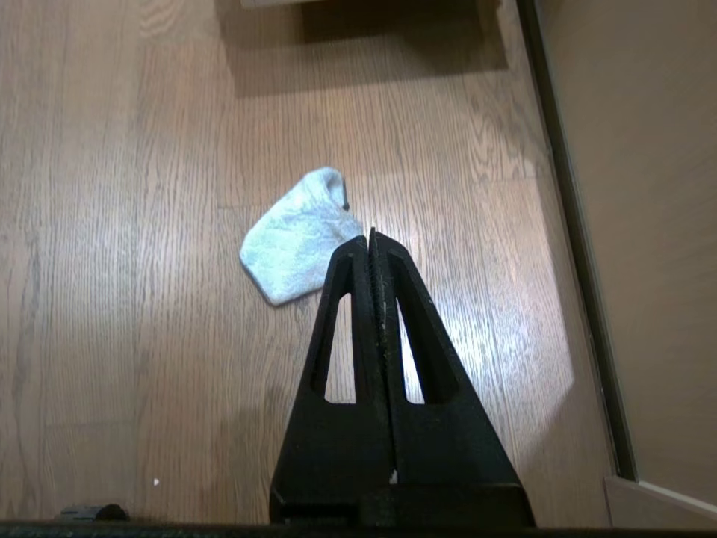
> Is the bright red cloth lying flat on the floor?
The cloth is whitish, not red.
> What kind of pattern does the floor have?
The floor has a streaky wood-grain pattern.
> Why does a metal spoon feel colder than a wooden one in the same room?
Metal conducts heat away from your hand faster than wood does.
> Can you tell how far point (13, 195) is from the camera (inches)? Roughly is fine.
28 in or so.
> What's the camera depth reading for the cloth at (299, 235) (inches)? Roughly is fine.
25 in from the camera.
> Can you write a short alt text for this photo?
A black gripper points toward a pale cloth lying on a wooden floor.
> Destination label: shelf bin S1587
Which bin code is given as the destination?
S1587
